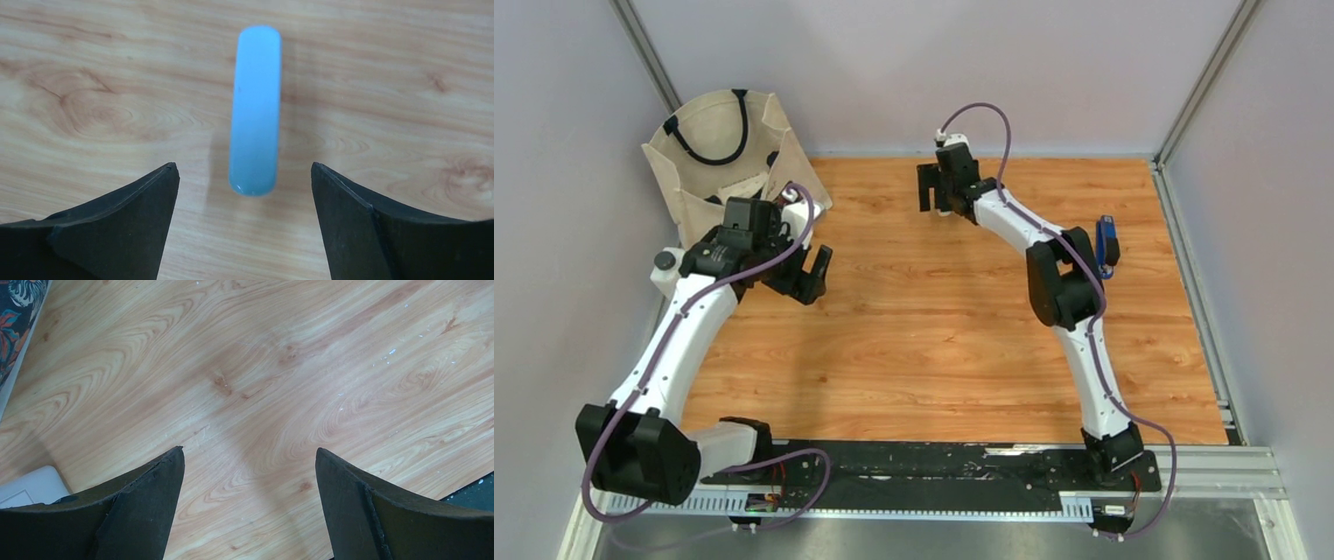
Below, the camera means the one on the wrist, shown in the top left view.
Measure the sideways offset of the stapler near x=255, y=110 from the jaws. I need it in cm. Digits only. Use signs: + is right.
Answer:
1.2
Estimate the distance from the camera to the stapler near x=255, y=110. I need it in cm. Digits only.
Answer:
14.9
